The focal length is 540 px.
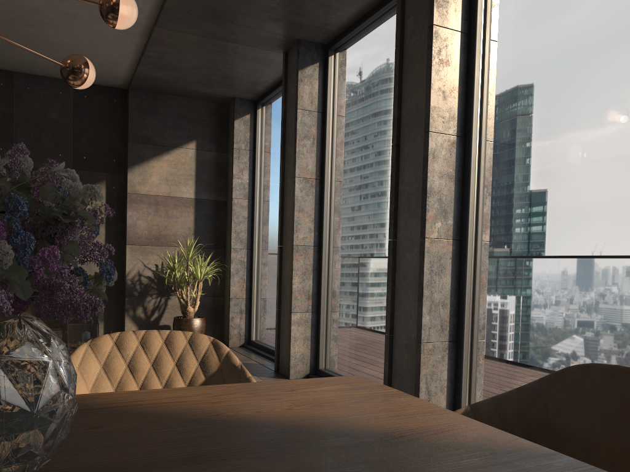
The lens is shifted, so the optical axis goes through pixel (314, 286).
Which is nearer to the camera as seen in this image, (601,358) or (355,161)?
(601,358)

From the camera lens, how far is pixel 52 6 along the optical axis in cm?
438

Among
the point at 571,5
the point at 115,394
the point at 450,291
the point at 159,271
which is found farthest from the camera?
the point at 159,271

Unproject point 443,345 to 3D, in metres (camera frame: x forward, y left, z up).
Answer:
(3.19, -0.76, -0.35)

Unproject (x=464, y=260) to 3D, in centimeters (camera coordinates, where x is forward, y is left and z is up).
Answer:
(317, -87, 15)

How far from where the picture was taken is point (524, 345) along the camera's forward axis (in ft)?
9.22

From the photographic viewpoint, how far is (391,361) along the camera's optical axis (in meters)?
3.43

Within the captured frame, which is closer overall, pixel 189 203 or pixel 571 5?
pixel 571 5

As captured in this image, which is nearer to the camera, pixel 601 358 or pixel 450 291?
pixel 601 358

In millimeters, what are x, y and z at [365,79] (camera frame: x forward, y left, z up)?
(4308, -398, 1636)

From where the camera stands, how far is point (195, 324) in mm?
6192

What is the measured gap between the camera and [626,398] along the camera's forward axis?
1.12 m

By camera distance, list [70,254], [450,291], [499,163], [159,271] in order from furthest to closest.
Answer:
[159,271]
[450,291]
[499,163]
[70,254]

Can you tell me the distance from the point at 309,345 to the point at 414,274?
192 centimetres

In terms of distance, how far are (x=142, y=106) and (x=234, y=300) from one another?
2514 millimetres

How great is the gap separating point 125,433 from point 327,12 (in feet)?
13.7

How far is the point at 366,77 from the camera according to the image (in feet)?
14.0

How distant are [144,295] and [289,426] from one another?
233 inches

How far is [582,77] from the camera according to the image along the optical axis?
99.2 inches

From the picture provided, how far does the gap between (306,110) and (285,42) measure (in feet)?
2.12

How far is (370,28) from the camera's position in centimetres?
424

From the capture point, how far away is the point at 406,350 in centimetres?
330

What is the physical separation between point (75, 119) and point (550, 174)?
5453 millimetres
